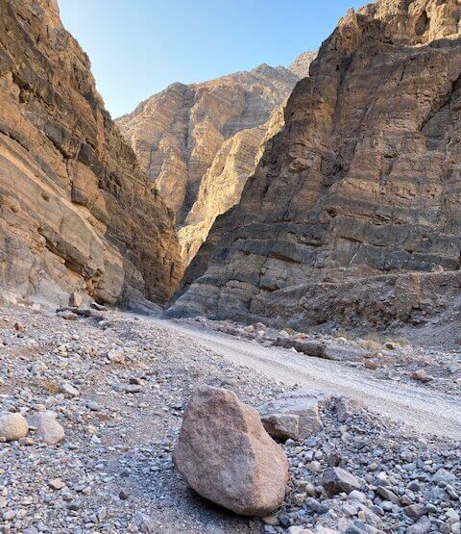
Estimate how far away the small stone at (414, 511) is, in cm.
302.5
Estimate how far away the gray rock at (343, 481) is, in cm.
342.4
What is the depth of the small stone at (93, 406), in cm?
482.8
